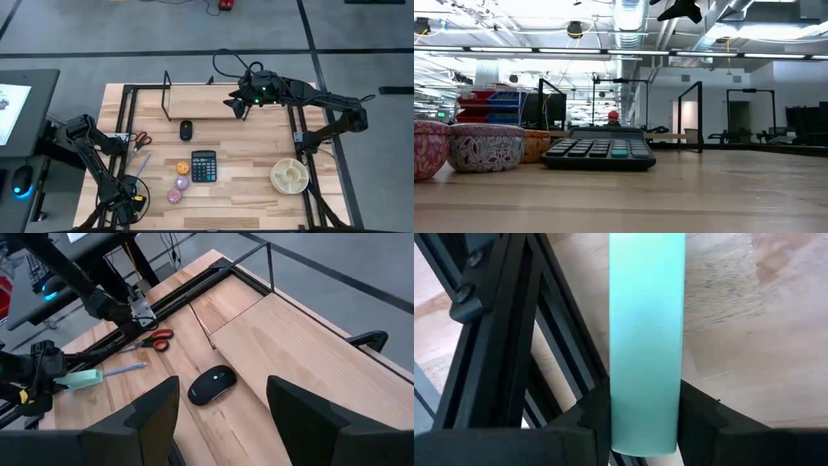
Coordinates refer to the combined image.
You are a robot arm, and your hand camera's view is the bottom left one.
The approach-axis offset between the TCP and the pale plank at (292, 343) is 12.3 in.
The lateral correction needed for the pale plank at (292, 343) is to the right.
